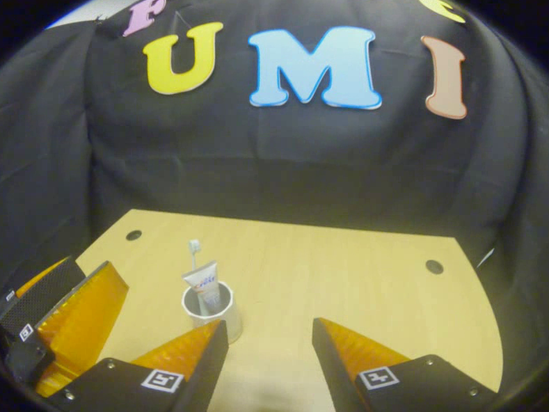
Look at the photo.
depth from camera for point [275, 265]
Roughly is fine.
It's roughly 18 in from the lens.
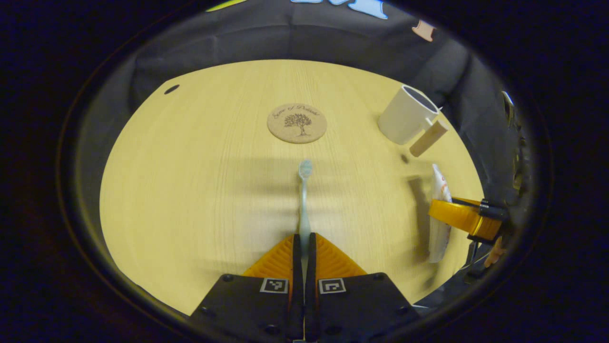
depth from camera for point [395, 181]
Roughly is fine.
It's roughly 9 in from the lens.
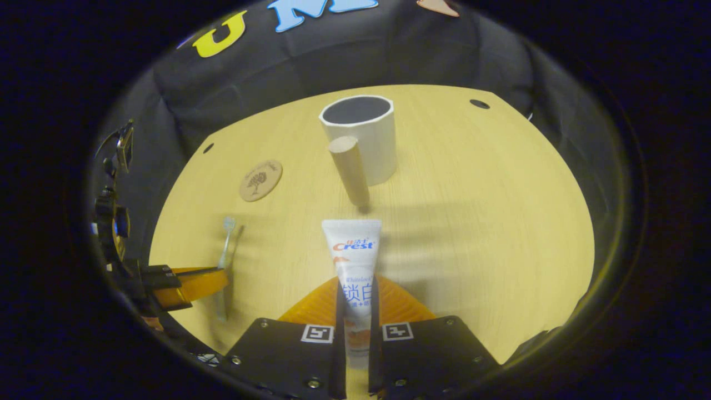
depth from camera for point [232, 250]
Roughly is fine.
It's roughly 8 in from the lens.
